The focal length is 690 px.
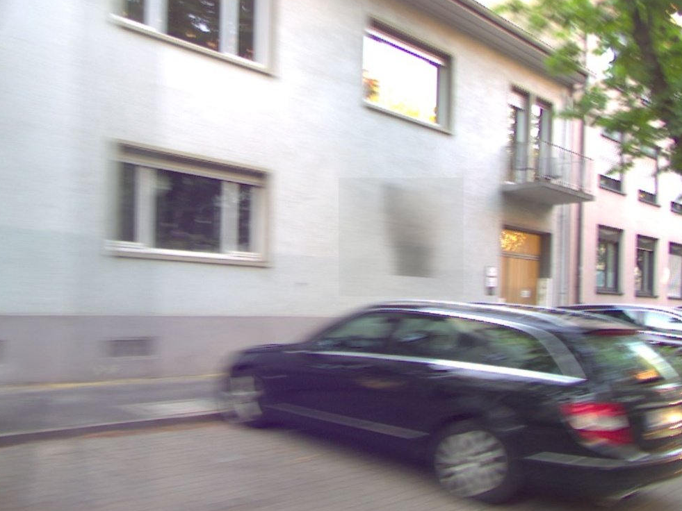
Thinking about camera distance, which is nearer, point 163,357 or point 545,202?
point 163,357

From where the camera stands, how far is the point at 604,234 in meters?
22.4

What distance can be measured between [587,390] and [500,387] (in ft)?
1.79

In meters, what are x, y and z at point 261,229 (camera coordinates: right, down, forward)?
(-1.33, -0.42, 11.57)

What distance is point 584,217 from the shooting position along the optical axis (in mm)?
20701

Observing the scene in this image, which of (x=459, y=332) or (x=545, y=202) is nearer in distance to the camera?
(x=459, y=332)

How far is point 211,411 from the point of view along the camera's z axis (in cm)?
736

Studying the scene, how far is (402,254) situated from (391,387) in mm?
9652

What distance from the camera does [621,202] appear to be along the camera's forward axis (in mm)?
23000

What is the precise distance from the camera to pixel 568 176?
18.2 meters

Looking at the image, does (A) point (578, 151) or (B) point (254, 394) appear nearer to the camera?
(B) point (254, 394)

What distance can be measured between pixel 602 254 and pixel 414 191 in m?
12.1

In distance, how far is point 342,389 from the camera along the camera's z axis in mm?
6210

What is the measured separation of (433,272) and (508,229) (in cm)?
658

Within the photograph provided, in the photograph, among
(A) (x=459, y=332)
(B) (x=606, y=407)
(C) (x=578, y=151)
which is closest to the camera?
(B) (x=606, y=407)

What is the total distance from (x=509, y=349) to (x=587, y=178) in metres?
14.5

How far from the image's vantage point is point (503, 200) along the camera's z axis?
17665 mm

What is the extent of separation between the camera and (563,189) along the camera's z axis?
59.9ft

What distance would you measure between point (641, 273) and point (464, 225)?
1050 cm

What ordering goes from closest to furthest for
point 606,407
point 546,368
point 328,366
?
1. point 606,407
2. point 546,368
3. point 328,366

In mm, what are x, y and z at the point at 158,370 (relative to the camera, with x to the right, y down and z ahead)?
(-2601, 1591, 9611)

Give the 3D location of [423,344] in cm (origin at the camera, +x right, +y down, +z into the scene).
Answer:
(69, 74, 616)

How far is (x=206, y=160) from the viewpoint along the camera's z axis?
10.7 meters
